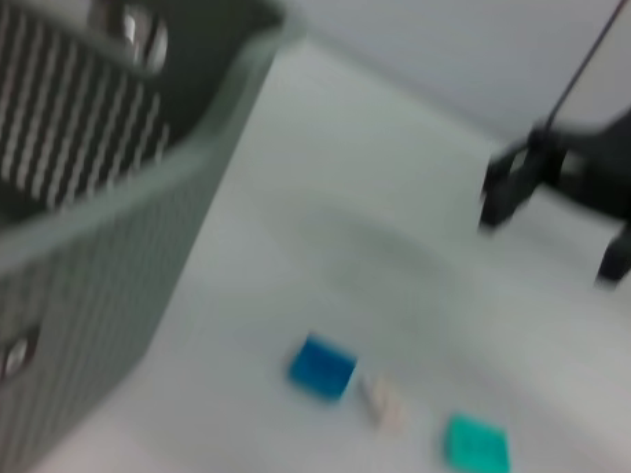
What is the depth value of the point at (589, 336)?
a: 61.4 cm b: 124.2 cm
Answer: a: 61.4 cm
Is the point at (518, 35) farther from the camera than the point at (323, 211)?
a: No b: Yes
Answer: b: Yes
Estimate the distance that separates the point at (602, 299) and the point at (323, 211).
a: 12.7 cm b: 23.9 cm
Answer: b: 23.9 cm
Along the viewing direction, how far away is the point at (342, 124)?
a: 125.1 cm b: 76.2 cm
Answer: b: 76.2 cm
